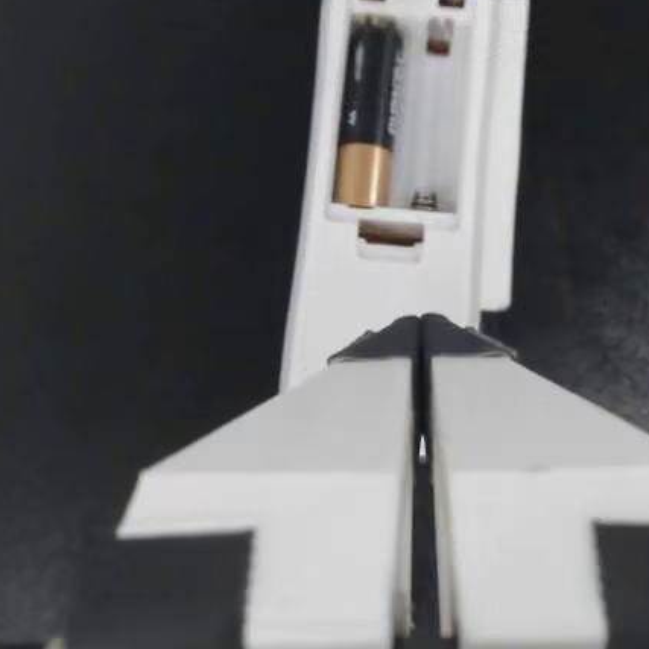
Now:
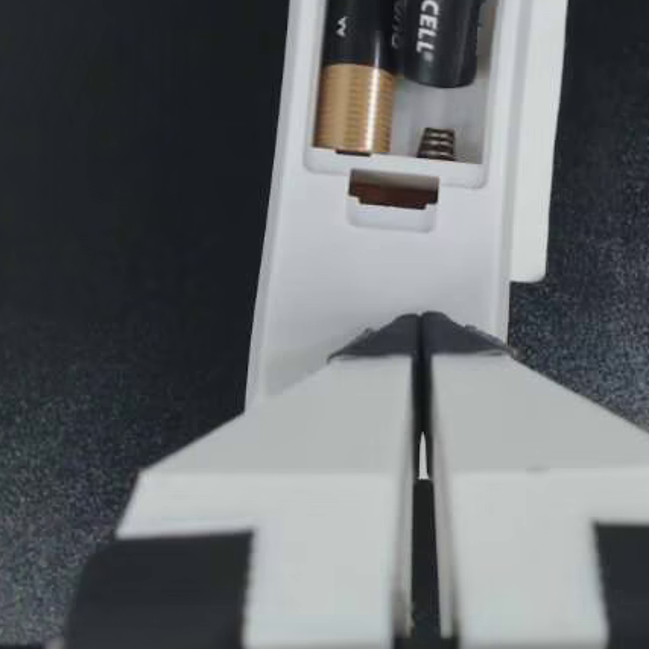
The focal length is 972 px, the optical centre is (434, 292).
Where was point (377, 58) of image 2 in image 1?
[379, 139]
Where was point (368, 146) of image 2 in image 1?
[372, 201]
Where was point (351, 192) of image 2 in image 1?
[360, 235]
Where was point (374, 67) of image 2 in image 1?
[376, 145]
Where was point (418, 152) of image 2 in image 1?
[410, 206]
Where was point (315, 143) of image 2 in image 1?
[333, 200]
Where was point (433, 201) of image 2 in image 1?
[420, 240]
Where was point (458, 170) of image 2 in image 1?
[438, 218]
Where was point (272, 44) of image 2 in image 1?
[297, 138]
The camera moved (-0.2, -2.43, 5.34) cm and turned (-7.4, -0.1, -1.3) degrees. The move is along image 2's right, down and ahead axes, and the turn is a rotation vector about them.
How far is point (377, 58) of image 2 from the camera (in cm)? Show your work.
Match in image 1: (379, 139)
Lens distortion: small
With the camera's turn undone = (379, 139) rotated by (7.4, 0.1, 1.3) degrees = (384, 6)
Disparity in y = 6 - 58 = -52 px
Pixels from centre = 6 - 292 = -286 px
Depth = (focal length * move down - pixels from centre * move ahead) / disparity = (972 * (-2.43) - (-286) * 5.34) / (-52) = (-2361.96 - (-1527.24)) / (-52) = -834.72 / (-52) = 16.1 cm
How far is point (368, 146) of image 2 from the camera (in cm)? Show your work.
Match in image 1: (372, 201)
Lens distortion: small
With the camera's turn undone = (372, 201) rotated by (7.4, 0.1, 1.3) degrees = (376, 71)
Disparity in y = 71 - 146 = -75 px
Pixels from centre = 71 - 292 = -221 px
Depth = (focal length * move down - pixels from centre * move ahead) / disparity = (972 * (-2.43) - (-221) * 5.34) / (-75) = (-2361.96 - (-1180.14)) / (-75) = -1181.82 / (-75) = 15.8 cm
